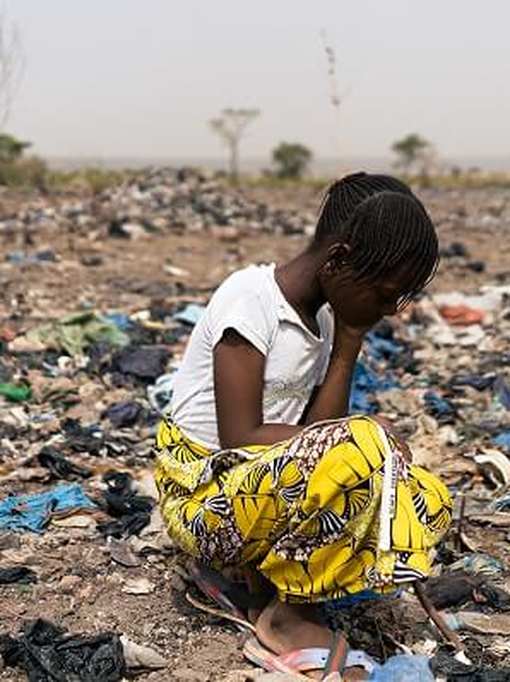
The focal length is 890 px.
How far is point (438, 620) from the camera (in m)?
2.16
